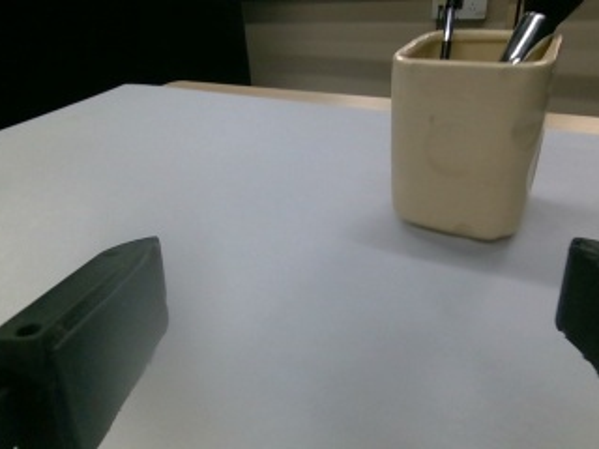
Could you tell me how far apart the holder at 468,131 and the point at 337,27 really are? 59.6 inches
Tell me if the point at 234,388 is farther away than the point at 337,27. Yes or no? no
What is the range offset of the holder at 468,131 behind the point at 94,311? 5.5 inches
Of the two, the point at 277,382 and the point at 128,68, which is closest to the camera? the point at 277,382
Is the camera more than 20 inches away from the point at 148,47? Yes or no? yes
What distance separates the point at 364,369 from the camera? 7.3 inches
